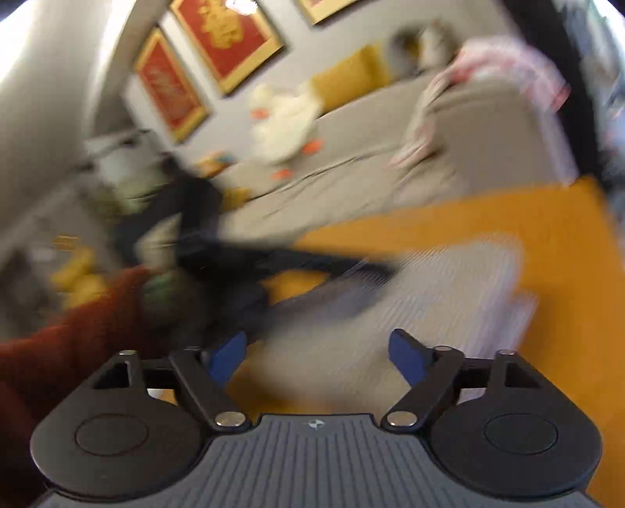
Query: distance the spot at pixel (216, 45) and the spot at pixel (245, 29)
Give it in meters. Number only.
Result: 0.288
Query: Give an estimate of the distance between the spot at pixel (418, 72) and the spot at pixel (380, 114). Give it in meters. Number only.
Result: 0.264
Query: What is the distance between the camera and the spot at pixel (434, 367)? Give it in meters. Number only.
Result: 0.084
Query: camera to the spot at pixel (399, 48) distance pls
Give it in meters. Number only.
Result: 0.936
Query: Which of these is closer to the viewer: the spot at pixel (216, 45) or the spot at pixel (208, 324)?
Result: spot at pixel (208, 324)
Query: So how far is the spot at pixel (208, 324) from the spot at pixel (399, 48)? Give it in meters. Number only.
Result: 1.268
